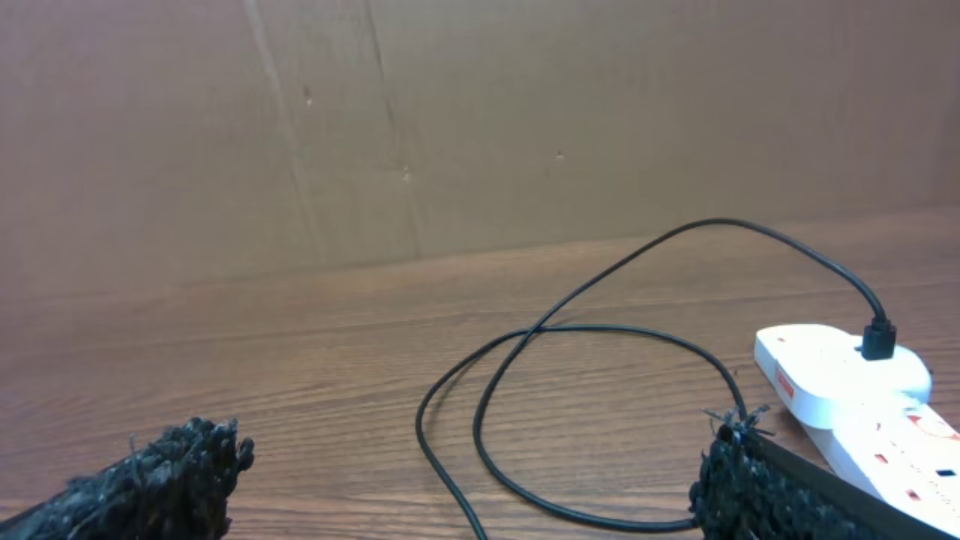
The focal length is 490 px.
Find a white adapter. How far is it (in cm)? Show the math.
Location: (855, 398)
Edge pixels: (825, 458), (930, 381)
Size in the image = √((930 - 825)² + (458 - 381)²) = 130 px
True size ≈ 6.7 cm
Distance = focal length × true size / size in the image = 490 × 6.7 / 130 = 25.3 cm
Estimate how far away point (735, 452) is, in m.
0.086
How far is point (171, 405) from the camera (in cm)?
44.7
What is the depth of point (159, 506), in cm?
7.2
